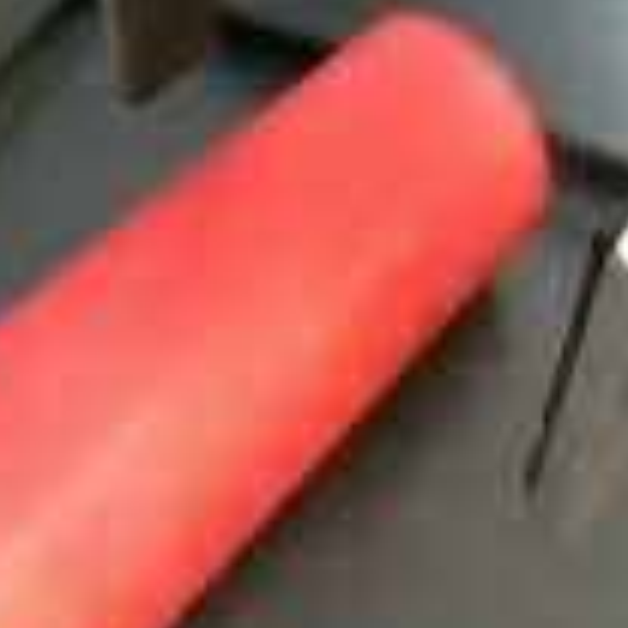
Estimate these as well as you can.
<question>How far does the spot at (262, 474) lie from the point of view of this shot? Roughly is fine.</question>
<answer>6 inches, roughly.</answer>
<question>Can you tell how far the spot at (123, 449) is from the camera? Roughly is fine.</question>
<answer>Roughly 5 inches.</answer>
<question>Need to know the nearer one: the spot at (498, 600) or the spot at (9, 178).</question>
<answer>The spot at (498, 600) sits closer.</answer>
